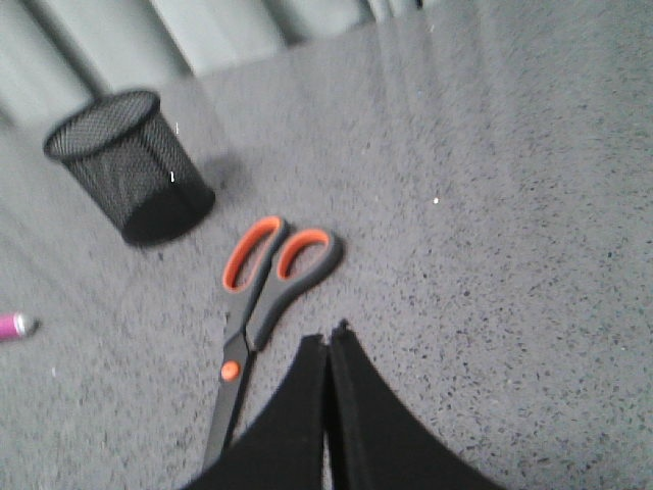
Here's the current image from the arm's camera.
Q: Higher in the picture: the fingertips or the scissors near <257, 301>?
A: the scissors near <257, 301>
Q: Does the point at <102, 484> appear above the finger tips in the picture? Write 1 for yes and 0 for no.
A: 0
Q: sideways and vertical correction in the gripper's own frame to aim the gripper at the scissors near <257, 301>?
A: 4.2cm to the left, then 7.4cm down
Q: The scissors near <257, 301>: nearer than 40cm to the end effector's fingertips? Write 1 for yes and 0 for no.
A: 1
